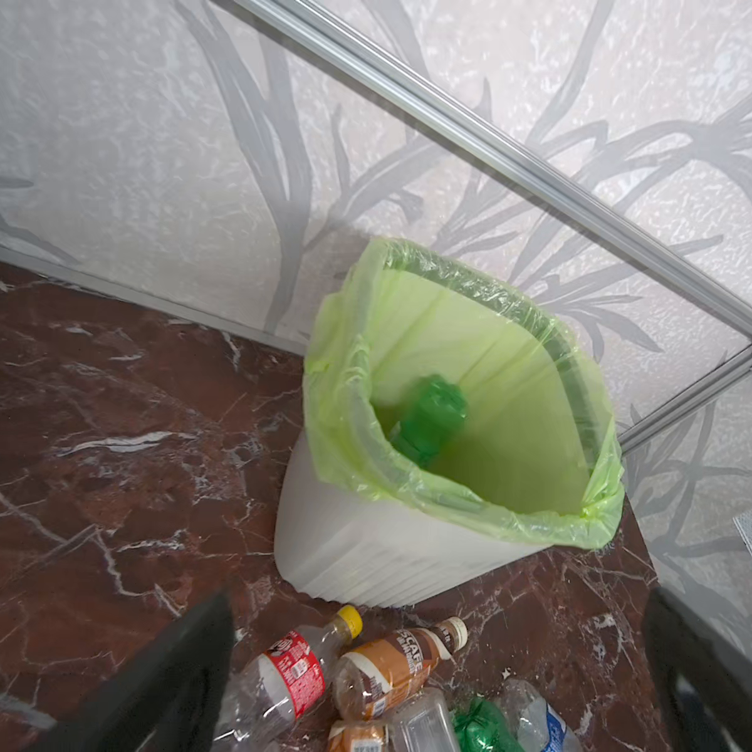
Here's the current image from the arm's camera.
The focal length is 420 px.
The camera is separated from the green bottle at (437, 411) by 47.2 centimetres.
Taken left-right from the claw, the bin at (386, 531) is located 3.4 centimetres to the left.
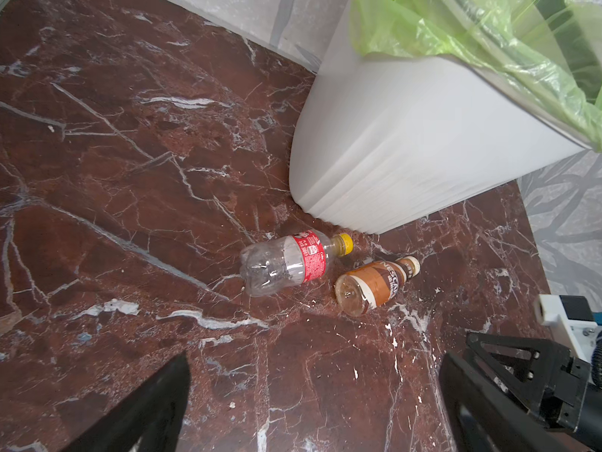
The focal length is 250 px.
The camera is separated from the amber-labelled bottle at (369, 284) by 33.4 centimetres.
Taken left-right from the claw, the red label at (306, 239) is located 0.6 centimetres to the left.
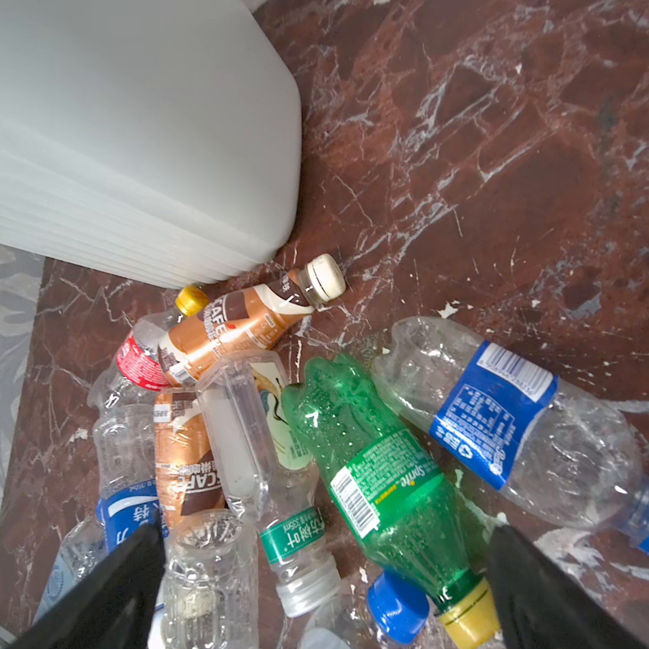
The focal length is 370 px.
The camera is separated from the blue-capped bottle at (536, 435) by 18.5 centimetres.
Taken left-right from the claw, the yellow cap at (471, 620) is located 7.2 centimetres to the right.
